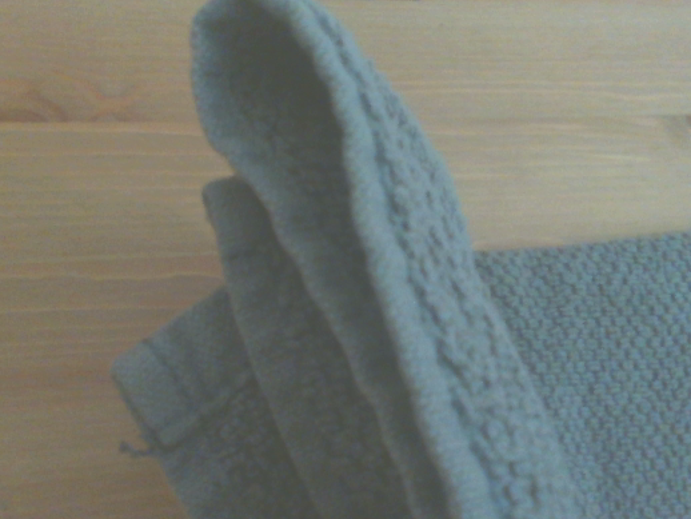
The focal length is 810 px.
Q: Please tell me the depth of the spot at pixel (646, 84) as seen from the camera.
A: 31.2 centimeters
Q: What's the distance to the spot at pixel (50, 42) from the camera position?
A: 27.6 centimeters
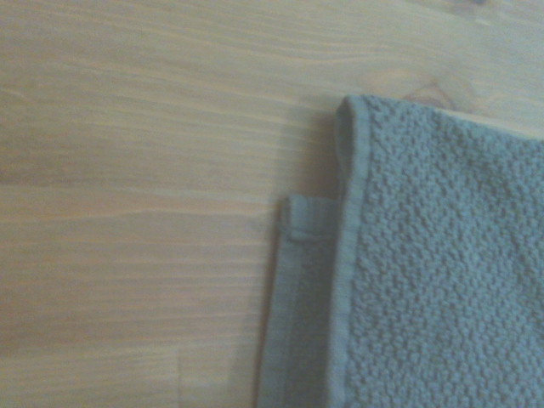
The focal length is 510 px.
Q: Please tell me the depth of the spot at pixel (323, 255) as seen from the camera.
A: 19.0 centimeters
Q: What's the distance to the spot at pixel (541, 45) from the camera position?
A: 27.2 centimeters
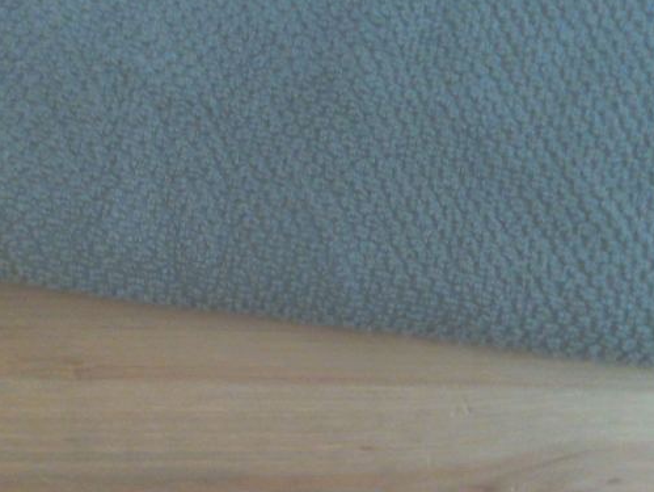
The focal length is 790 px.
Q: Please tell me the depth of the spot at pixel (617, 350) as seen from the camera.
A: 21.8 centimeters
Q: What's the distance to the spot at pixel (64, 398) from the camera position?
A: 21.6 centimeters
